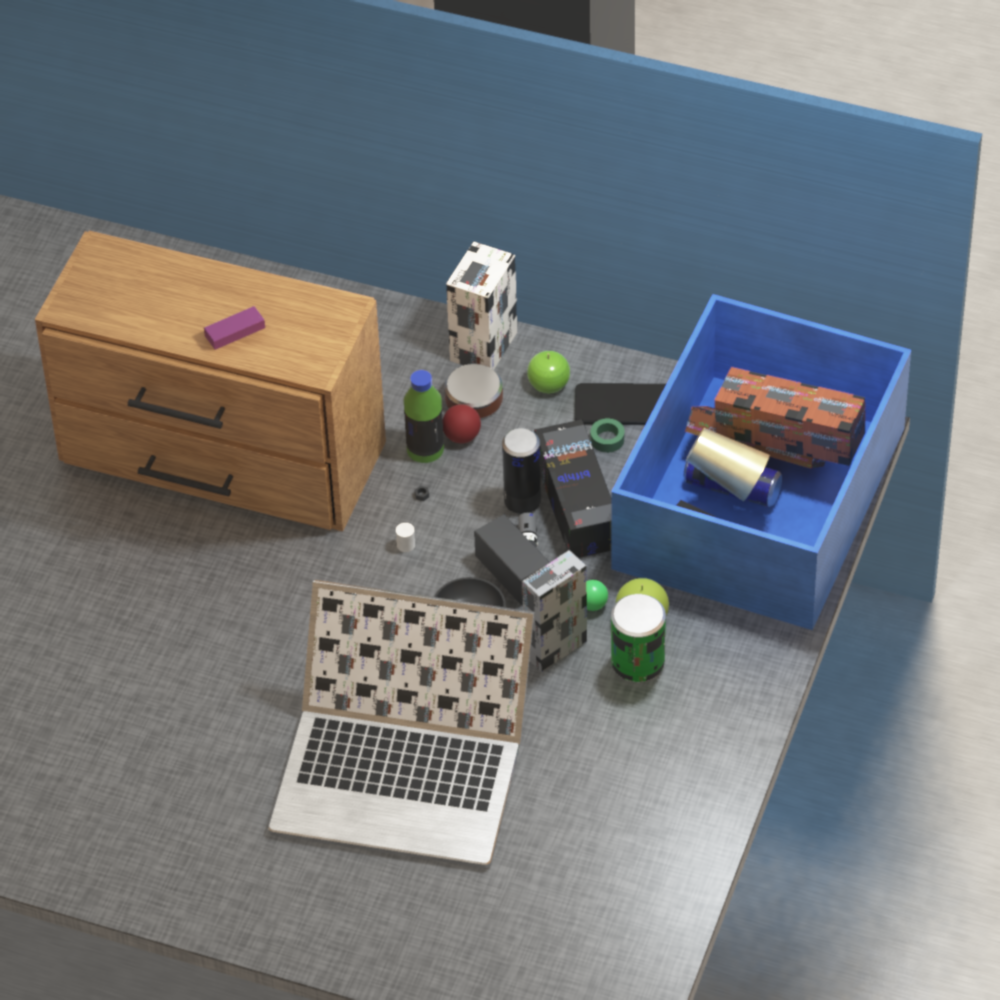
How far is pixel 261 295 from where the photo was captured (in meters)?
5.291

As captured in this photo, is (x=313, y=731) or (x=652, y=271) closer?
(x=313, y=731)

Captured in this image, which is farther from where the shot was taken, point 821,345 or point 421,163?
point 421,163

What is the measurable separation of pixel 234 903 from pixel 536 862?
0.403 m

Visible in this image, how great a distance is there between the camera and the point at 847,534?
531.1 centimetres

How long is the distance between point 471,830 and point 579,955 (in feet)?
0.784

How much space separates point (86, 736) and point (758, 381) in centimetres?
106.9

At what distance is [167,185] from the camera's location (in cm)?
611.6

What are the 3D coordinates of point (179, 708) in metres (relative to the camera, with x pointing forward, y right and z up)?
(5.204, -0.441, -0.287)

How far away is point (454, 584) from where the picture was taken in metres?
5.306

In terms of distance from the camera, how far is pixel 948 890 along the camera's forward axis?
5870 mm

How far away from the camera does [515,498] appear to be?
211.99 inches

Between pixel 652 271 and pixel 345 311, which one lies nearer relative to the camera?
pixel 345 311

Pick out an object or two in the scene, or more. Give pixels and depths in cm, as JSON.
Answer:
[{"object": "block", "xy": [234, 327], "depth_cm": 522.8}, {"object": "can", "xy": [474, 389], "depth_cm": 552.4}]

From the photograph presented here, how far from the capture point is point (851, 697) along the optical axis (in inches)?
240.76

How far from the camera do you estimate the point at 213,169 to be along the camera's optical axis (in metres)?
6.048

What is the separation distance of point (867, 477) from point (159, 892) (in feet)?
3.807

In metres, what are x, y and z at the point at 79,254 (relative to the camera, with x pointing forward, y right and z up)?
(5.351, -0.595, 0.347)
